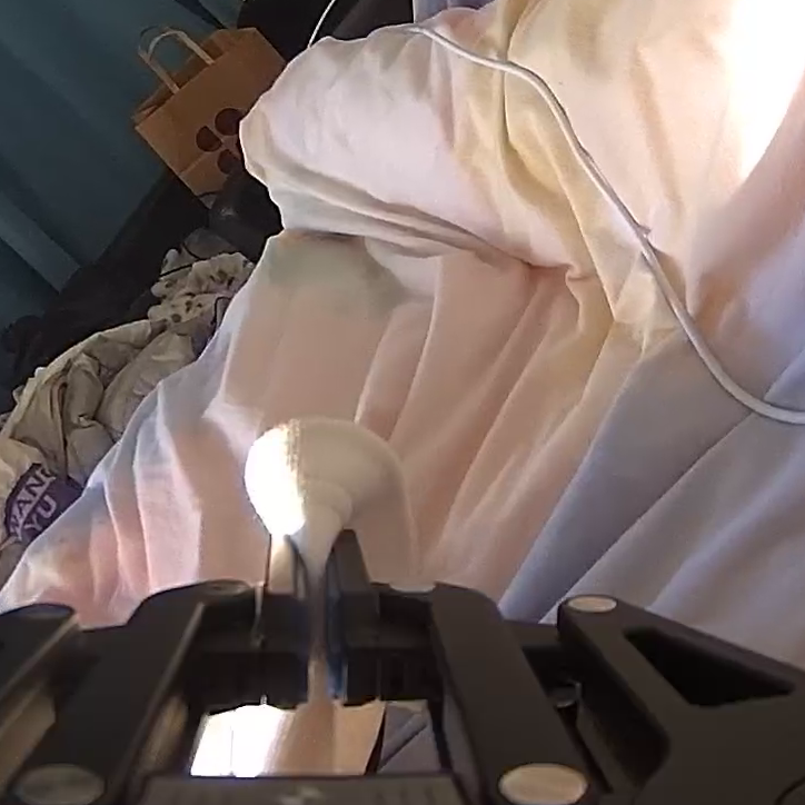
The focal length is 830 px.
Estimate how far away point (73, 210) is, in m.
1.585
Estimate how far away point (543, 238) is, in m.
0.363
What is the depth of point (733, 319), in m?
0.259
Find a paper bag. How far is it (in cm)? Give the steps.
Pixel: (188, 122)
Opposite edges: (167, 165), (222, 30)
Apparent size = sqrt((222 - 167)**2 + (165 - 30)**2) = 146 px
Physical size ~ 26.5 cm
Distance from the camera = focal length * physical size / apparent size = 830 * 26.5 / 146 = 150.7 cm
